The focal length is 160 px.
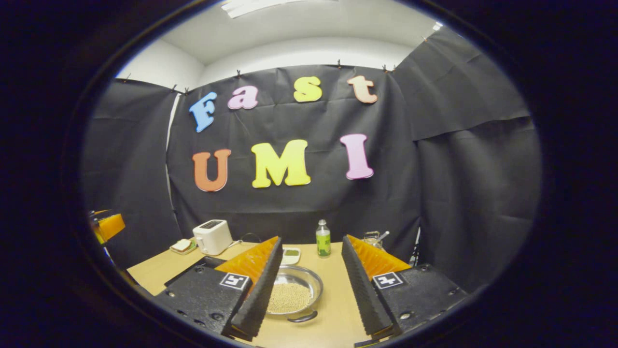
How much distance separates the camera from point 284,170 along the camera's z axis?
38.12 inches

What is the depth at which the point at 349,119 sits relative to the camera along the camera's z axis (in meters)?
0.99

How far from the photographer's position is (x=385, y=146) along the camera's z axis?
3.198 feet

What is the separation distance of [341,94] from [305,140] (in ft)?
1.66

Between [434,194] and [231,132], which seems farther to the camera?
[231,132]

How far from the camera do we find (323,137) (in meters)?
0.99

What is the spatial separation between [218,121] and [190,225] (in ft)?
3.13

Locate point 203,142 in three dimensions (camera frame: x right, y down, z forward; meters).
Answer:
(-0.789, -0.304, 0.941)

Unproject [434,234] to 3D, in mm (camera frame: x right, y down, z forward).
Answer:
(779, 395, 675)

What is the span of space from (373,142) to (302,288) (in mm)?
1004

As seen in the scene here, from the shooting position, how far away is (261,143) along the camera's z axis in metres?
0.97

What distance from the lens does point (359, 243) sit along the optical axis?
12.4cm

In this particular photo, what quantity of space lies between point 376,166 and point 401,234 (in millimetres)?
580

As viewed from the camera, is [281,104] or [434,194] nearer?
[434,194]

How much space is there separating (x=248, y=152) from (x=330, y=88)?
811 millimetres

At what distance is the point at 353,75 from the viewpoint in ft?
3.30

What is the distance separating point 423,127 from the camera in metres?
0.81

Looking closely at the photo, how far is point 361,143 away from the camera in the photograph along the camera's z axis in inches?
38.38

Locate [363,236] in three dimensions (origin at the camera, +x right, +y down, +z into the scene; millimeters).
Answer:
(361, 441, 941)

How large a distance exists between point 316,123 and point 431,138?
791 millimetres
